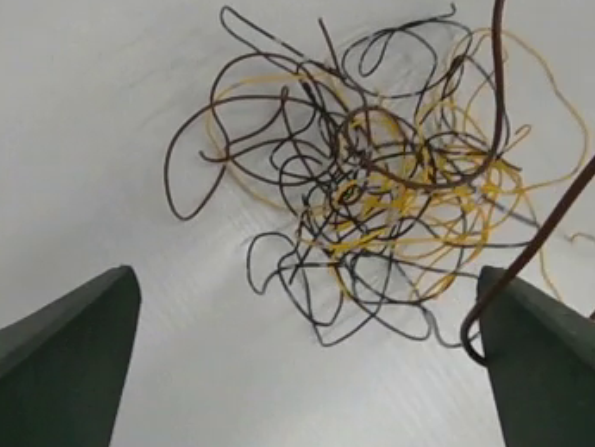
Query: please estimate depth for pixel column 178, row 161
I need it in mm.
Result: 349
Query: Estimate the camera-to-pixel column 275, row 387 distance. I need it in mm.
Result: 352
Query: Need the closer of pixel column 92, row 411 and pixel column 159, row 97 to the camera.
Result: pixel column 92, row 411
